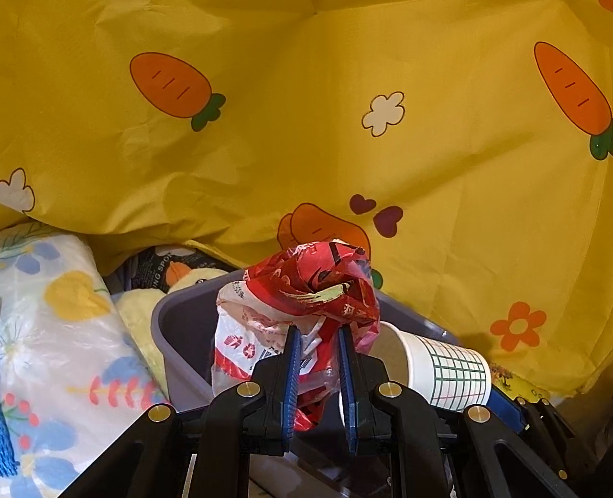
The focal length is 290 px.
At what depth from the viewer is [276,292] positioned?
0.115 metres

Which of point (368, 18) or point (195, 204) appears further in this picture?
point (195, 204)

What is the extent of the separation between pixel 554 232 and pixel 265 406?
391 mm

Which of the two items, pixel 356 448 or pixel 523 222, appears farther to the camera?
pixel 523 222

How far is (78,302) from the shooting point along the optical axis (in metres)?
0.225

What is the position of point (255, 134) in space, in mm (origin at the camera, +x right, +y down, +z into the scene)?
(-86, -191, 455)

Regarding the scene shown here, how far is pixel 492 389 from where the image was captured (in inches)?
5.40

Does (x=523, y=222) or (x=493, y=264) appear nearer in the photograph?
(x=523, y=222)

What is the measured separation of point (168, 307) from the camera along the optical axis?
19.4 cm

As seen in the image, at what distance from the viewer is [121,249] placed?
42.1 cm

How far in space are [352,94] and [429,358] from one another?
0.372 metres

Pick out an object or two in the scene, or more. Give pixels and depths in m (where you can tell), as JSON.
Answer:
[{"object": "grey plastic bin", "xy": [178, 342], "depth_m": 0.220}, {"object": "floral sheet", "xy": [59, 342]}, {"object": "yellow carrot-print cloth", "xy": [323, 102], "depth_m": 0.400}]

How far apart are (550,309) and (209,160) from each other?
1.869 ft

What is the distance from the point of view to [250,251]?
1.696 feet

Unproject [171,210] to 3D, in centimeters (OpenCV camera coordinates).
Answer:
(-21.8, -6.4, 43.5)

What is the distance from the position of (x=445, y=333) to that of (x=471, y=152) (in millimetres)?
224

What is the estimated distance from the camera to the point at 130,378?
19.7cm

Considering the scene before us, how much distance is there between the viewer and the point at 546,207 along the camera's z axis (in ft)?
0.894
